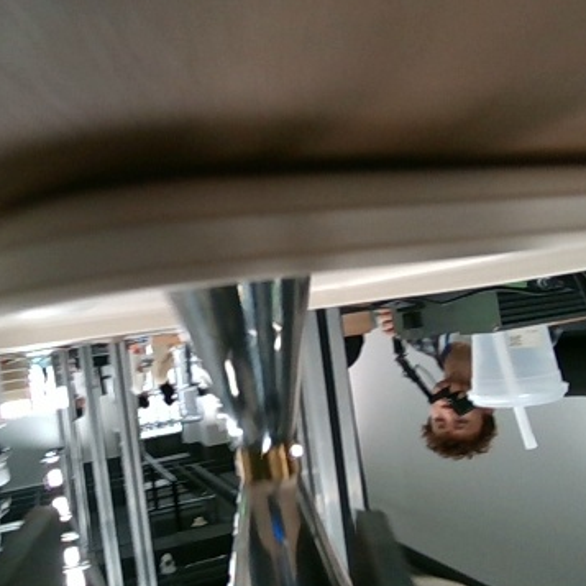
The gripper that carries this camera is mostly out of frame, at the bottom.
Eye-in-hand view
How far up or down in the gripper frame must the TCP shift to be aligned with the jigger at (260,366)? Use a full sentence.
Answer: The up/down move of the end effector in its own frame that lines it up with the jigger at (260,366) is 58 mm up.
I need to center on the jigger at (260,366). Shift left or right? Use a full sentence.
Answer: Horizontally, the jigger at (260,366) is offset from the gripper to the right.
